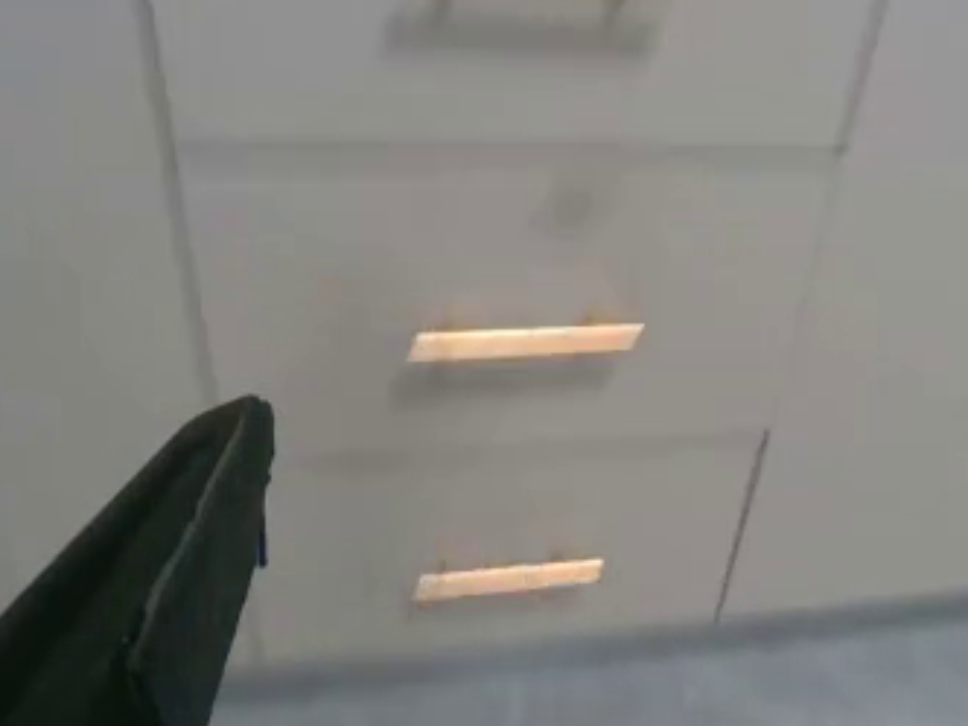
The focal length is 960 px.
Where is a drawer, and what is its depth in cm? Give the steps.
Position in the image: (325, 48)
Edges: (161, 37), (867, 37)
Size in the image = 867 - 161 = 706 px
True size ≈ 42.5 cm
Depth = focal length × true size / size in the image = 960 × 42.5 / 706 = 57.8 cm
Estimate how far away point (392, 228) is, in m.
0.61
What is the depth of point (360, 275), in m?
0.63
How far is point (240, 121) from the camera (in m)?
0.55
